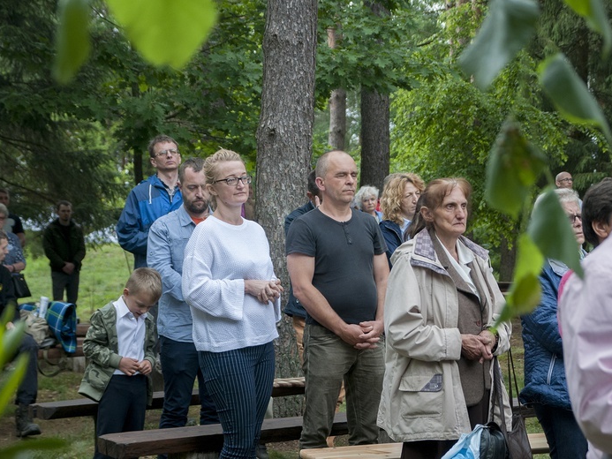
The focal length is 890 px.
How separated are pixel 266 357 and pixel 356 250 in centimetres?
82

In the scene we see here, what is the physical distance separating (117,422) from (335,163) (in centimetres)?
218

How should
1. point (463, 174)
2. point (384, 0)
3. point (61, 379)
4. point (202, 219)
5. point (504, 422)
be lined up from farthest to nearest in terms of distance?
point (463, 174)
point (384, 0)
point (61, 379)
point (202, 219)
point (504, 422)

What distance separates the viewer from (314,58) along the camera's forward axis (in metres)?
8.34

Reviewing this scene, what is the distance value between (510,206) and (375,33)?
1284cm

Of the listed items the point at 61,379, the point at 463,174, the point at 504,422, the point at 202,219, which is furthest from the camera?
the point at 463,174

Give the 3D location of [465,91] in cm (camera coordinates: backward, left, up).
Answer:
(-1639, -295, 255)

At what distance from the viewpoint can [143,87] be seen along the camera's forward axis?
41.1 feet

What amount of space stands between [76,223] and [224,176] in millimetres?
9783

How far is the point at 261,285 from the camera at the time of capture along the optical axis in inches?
193

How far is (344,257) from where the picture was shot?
5190 mm

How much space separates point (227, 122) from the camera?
12758mm

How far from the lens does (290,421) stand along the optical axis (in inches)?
240

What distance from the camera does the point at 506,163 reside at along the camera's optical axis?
709 millimetres

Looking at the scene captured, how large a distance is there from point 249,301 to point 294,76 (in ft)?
11.8

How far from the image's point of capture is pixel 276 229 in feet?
25.8

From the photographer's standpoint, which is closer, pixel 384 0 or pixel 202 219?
pixel 202 219

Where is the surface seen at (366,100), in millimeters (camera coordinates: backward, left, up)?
(-16149, -1106, 2349)

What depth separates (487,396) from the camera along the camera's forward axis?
180 inches

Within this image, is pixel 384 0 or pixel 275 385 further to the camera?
pixel 384 0

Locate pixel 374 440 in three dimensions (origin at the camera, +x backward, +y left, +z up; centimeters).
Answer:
(-564, -44, -134)

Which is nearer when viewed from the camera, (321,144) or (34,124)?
(34,124)

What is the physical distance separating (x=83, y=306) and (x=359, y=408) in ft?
51.0
